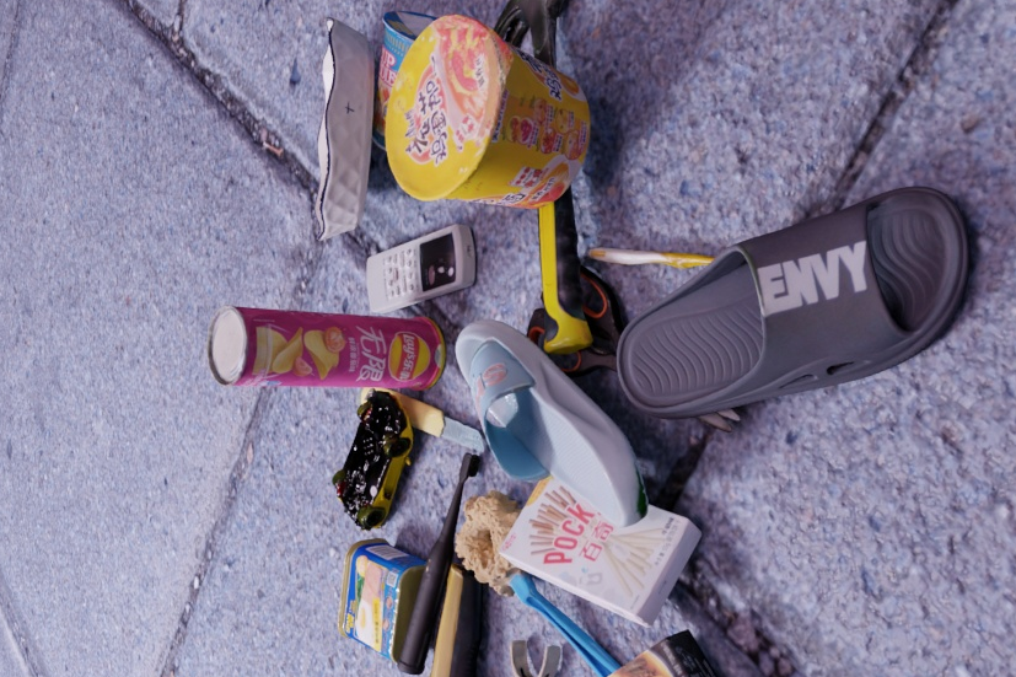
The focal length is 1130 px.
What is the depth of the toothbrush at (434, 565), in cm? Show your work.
Edge pixels: (466, 454), (405, 672)
Actual span parallel to the image plane ≈ 20.9 cm
Span in pixels = √((466 - 405)² + (672 - 454)²) = 226 px
Distance from the camera = focal length × actual span / span in pixels = 1130 × 20.9 / 226 = 104.5 cm
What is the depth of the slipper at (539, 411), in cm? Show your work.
Edge pixels: (455, 341), (639, 521)
Actual span parallel to the image plane ≈ 20.4 cm
Span in pixels = √((639 - 455)² + (521 - 341)²) = 257 px
Distance from the camera = focal length × actual span / span in pixels = 1130 × 20.4 / 257 = 89.7 cm
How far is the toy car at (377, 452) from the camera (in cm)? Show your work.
Edge pixels: (395, 397), (351, 518)
Actual span parallel to the image plane ≈ 12.7 cm
Span in pixels = √((395 - 351)² + (518 - 397)²) = 129 px
Distance from the camera = focal length × actual span / span in pixels = 1130 × 12.7 / 129 = 111.2 cm
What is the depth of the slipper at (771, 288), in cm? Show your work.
Edge pixels: (617, 373), (970, 252)
Actual span parallel to the image plane ≈ 24.7 cm
Span in pixels = √((970 - 617)² + (373 - 252)²) = 373 px
Distance from the camera = focal length × actual span / span in pixels = 1130 × 24.7 / 373 = 74.8 cm
